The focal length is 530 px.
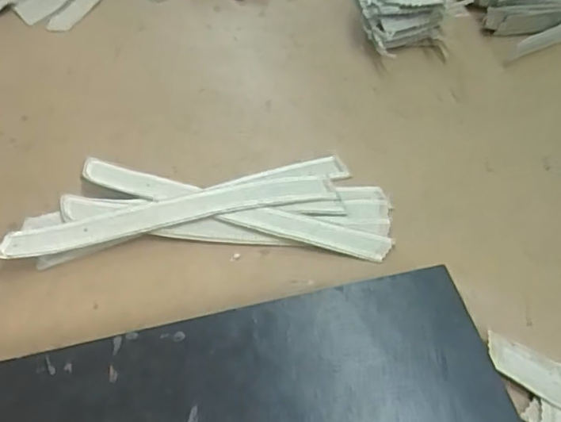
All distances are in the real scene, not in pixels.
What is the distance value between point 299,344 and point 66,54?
30.9cm

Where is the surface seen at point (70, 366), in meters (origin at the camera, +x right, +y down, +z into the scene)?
(-0.094, 0.070, 0.235)

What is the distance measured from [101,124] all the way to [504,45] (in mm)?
315

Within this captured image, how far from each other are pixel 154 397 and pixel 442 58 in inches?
12.65

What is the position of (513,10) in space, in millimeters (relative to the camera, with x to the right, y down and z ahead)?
(181, -156, 410)

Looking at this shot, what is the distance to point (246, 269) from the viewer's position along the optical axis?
0.959 feet

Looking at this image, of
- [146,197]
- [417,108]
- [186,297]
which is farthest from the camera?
[417,108]

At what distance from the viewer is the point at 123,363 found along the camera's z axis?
0.777ft

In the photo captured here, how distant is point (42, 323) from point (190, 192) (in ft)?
0.350

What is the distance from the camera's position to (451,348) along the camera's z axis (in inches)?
9.54

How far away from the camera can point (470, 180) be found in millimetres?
327

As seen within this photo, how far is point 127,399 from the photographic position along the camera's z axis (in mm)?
227

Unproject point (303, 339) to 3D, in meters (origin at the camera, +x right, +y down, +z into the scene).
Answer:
(0.010, 0.059, 0.242)

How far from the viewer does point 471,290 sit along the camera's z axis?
279 mm

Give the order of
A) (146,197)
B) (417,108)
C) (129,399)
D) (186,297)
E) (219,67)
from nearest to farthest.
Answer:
(129,399), (186,297), (146,197), (417,108), (219,67)

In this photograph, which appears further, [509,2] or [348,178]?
[509,2]

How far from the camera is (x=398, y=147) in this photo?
1.133 feet

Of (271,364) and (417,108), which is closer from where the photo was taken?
(271,364)

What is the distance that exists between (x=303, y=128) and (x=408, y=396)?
0.657 feet

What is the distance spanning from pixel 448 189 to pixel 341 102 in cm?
10.9

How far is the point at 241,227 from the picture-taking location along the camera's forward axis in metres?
0.304

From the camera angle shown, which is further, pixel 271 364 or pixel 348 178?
pixel 348 178

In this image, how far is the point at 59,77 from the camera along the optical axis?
0.401 meters
